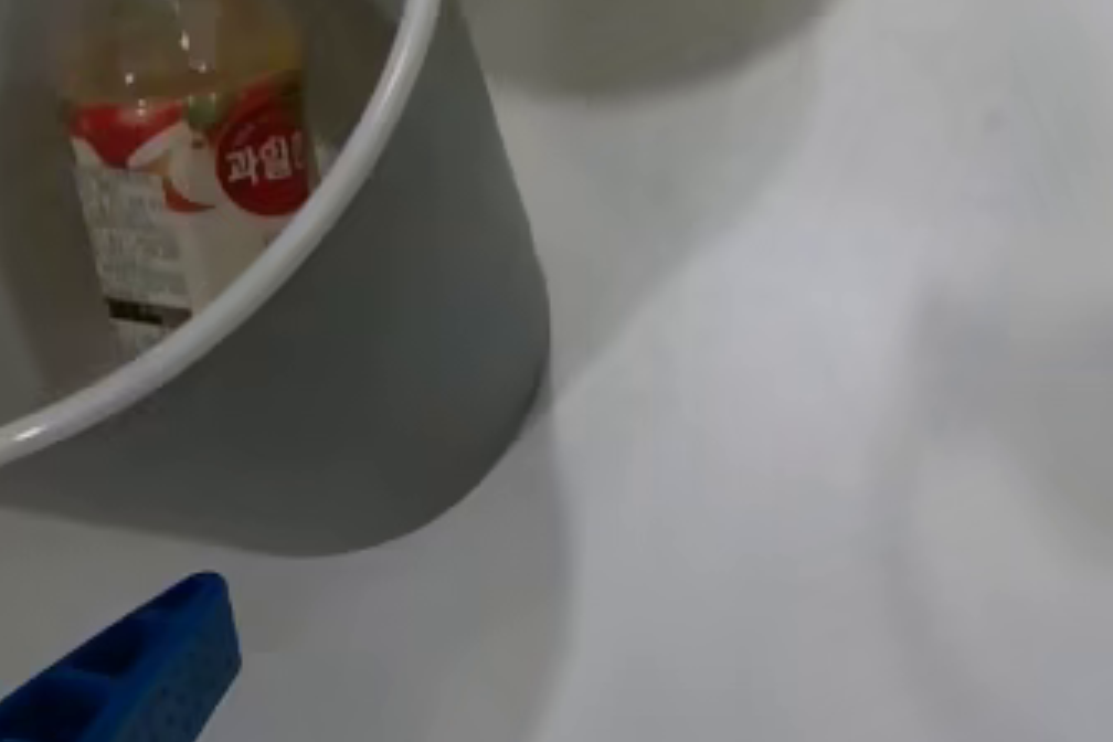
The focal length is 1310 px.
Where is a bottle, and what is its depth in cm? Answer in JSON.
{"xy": [167, 84], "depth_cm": 34.1}
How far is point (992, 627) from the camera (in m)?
0.414
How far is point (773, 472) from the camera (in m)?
0.439
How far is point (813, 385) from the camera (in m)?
0.450
